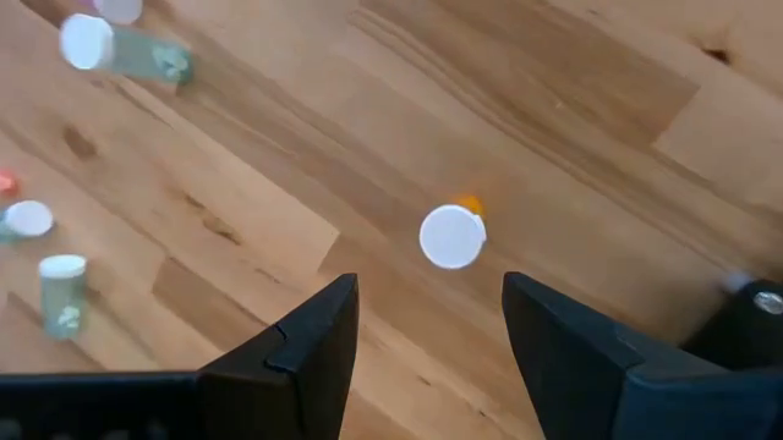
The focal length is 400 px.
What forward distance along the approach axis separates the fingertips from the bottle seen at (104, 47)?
11.9 centimeters.
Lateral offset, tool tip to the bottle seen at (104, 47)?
Left: 16.0 centimeters.
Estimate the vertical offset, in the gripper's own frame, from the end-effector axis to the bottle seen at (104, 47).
Up: 6.8 centimeters.
